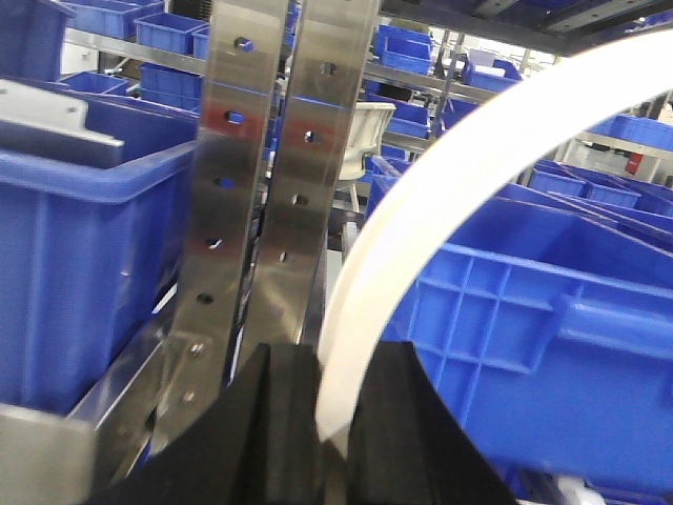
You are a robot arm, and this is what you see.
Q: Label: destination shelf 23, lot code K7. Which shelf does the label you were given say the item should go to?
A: Shelf 23
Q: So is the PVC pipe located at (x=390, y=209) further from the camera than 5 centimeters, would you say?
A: yes
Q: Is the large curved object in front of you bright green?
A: No, the large curved object is white.
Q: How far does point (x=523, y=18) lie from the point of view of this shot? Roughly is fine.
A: about 100 centimeters
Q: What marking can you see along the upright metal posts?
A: Rows of round holes
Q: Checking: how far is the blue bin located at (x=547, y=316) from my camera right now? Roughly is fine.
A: about 36 centimeters
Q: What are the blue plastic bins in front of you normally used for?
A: They are normally used for storing and carrying items.
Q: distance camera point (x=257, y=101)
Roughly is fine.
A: about 34 centimeters
